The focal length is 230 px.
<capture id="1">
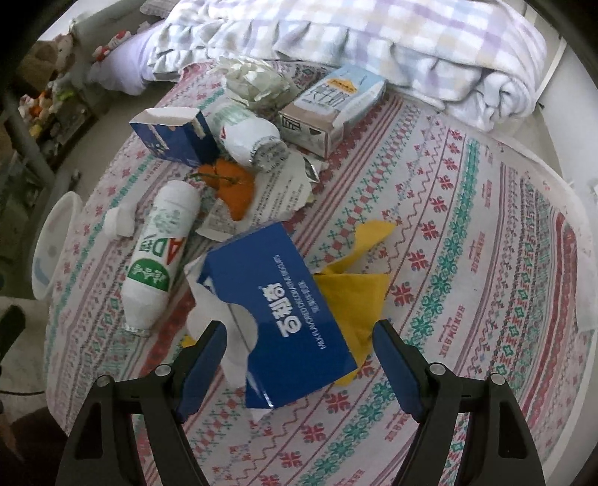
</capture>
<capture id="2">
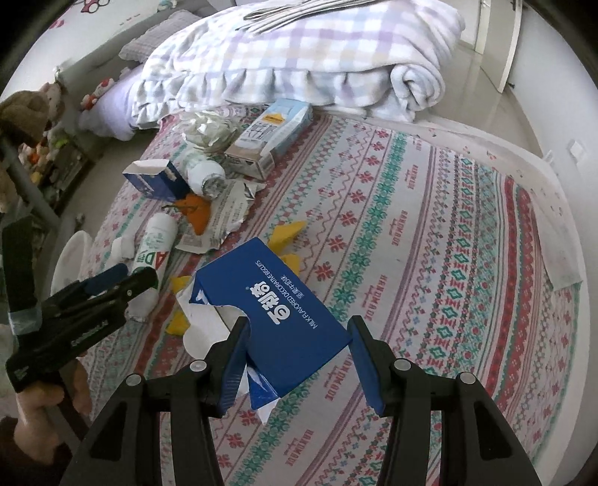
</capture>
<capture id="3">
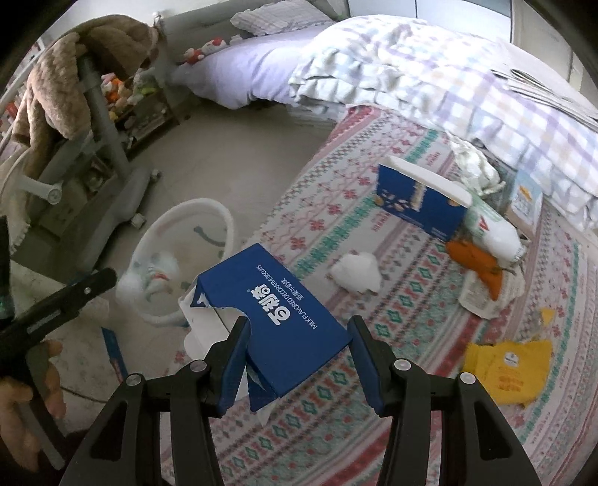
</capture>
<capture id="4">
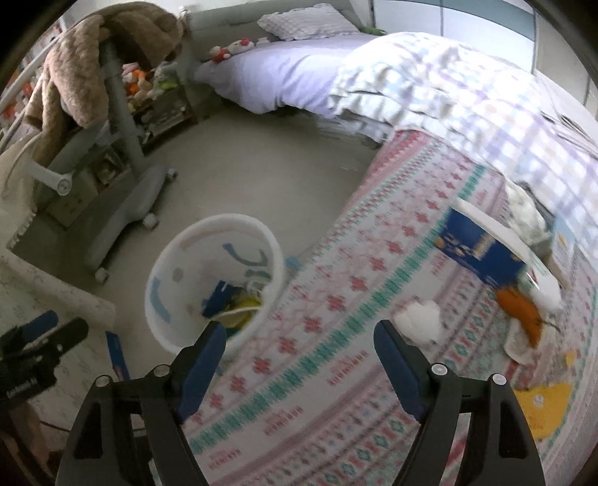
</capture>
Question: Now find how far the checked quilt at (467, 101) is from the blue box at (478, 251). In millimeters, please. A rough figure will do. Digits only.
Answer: 264

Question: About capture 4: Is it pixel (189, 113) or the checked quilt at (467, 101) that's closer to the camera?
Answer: checked quilt at (467, 101)

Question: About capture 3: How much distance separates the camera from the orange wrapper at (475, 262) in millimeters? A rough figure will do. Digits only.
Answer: 170

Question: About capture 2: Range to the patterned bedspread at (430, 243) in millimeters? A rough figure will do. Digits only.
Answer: 187

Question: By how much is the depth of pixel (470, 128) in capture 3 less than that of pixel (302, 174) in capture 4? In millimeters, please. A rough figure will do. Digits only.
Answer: 552

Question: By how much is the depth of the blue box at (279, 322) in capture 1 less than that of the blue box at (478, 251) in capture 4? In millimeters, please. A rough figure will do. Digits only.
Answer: 60

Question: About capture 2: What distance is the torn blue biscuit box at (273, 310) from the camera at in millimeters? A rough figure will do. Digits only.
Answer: 115

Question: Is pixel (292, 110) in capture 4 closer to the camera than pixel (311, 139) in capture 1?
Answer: No.

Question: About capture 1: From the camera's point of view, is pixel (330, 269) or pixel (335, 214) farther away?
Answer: pixel (335, 214)

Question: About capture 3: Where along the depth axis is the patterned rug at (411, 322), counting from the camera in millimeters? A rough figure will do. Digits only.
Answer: 178

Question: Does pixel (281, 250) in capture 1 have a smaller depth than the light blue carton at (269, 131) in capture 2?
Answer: Yes.

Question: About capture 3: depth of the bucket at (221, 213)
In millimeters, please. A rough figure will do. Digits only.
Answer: 283

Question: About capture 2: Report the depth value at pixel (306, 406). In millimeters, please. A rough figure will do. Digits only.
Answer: 155

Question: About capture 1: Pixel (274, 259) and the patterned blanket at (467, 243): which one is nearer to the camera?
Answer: pixel (274, 259)

